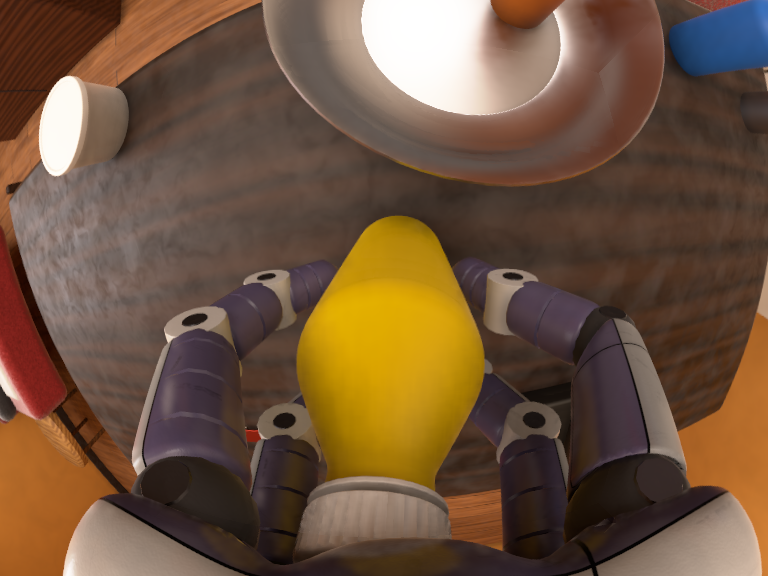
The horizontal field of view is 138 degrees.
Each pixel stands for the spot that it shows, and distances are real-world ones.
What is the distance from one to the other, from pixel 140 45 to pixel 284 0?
4.408ft

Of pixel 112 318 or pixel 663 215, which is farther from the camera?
pixel 112 318

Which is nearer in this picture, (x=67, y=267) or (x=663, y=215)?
(x=663, y=215)

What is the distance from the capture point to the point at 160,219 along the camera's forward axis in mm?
299

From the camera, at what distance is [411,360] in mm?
85

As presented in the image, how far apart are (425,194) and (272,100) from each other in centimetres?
17.0

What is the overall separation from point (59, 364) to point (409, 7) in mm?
3004

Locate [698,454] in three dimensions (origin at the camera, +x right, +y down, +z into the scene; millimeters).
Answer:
(1593, 843, 874)

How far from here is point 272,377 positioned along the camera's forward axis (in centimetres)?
36.5

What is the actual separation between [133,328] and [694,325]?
0.81 m

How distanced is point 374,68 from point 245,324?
231 millimetres

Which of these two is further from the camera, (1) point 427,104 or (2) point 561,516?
(1) point 427,104

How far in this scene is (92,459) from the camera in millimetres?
1916

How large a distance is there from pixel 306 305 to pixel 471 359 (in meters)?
0.10

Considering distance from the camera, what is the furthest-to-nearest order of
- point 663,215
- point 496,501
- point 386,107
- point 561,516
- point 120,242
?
point 496,501 → point 120,242 → point 663,215 → point 386,107 → point 561,516

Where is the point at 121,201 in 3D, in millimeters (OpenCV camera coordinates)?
(-329, -108, 292)

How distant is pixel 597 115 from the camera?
0.19 meters

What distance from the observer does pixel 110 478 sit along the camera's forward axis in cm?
204.4

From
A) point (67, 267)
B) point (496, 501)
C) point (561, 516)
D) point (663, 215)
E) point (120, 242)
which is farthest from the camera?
point (496, 501)

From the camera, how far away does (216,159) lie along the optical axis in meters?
0.27

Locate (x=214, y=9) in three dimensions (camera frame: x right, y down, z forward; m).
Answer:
(-0.610, -1.002, 0.712)

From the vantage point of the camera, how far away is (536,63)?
0.21 meters

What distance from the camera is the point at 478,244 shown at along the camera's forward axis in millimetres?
287
